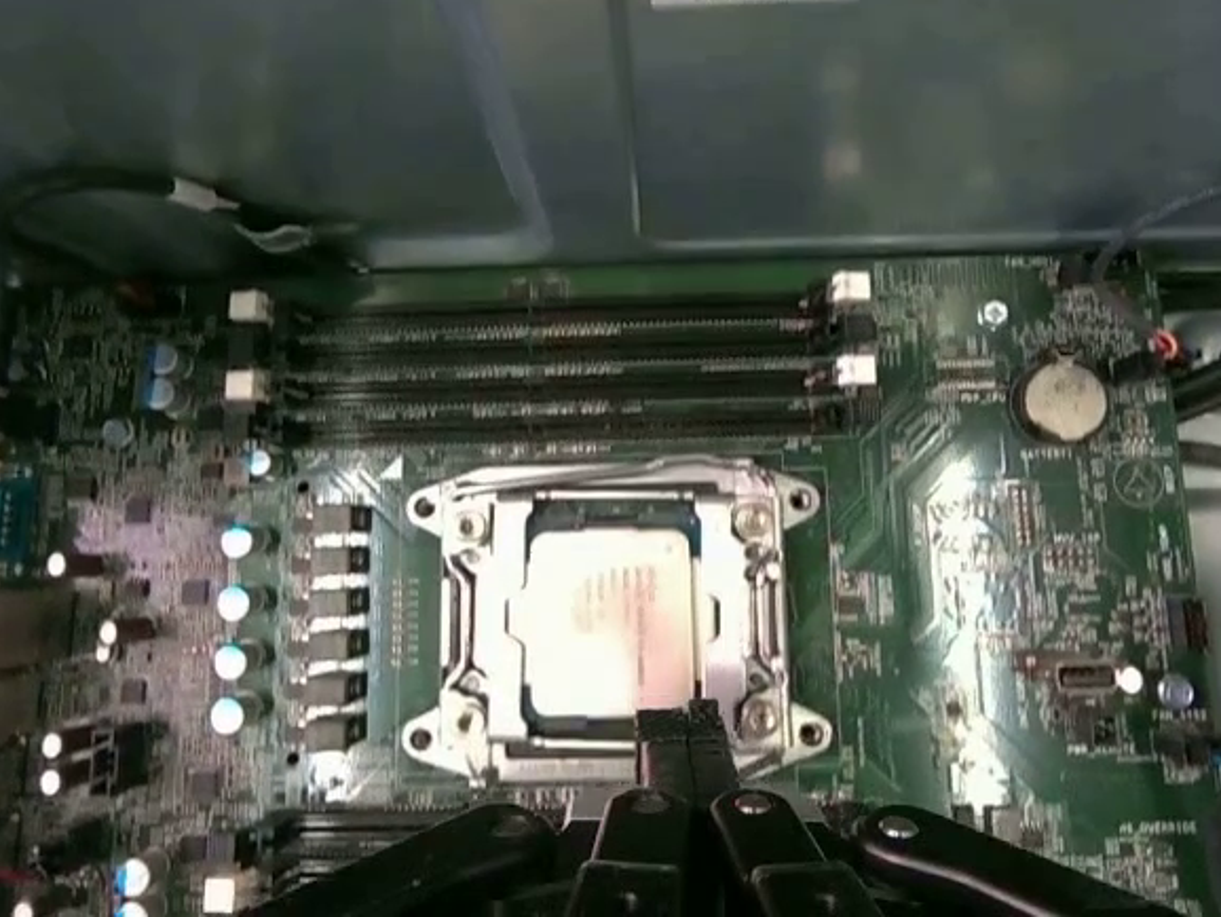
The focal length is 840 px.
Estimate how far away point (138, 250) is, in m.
0.203
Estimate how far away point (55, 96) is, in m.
0.144
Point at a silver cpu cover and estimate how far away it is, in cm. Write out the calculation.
Pixel: (611, 590)
Opposite edges: (443, 629), (785, 612)
Apparent size = sqrt((785 - 443)**2 + (629 - 612)**2) = 342 px
Real size ~ 8.2 cm
Depth = focal length * real size / apparent size = 840 * 8.2 / 342 = 20.1 cm
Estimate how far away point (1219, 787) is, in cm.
18.4
